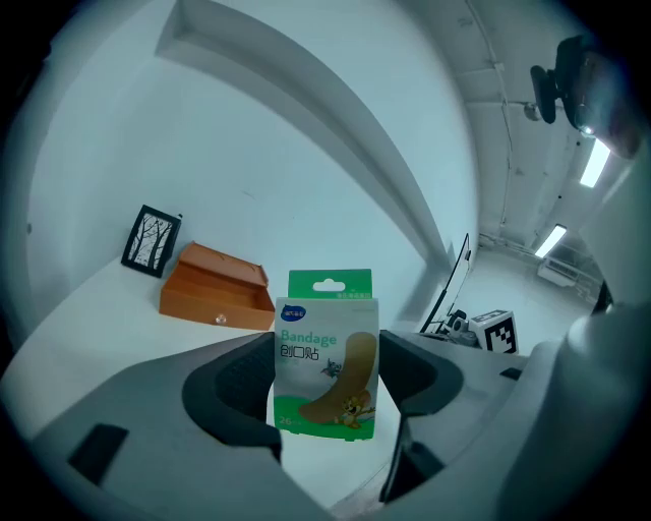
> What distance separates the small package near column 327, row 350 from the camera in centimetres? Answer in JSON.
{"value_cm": 9.0}
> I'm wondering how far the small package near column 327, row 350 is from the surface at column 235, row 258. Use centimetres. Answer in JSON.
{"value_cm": 56.5}
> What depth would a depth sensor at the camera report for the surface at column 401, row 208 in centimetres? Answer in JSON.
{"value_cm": 103.7}
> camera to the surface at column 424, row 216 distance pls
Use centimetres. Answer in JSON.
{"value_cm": 105.5}
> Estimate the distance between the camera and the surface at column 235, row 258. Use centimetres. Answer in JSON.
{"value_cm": 53.3}
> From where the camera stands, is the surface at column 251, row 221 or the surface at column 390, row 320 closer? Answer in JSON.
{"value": "surface at column 251, row 221"}
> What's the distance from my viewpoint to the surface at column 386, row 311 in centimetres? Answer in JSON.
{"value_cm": 138.9}
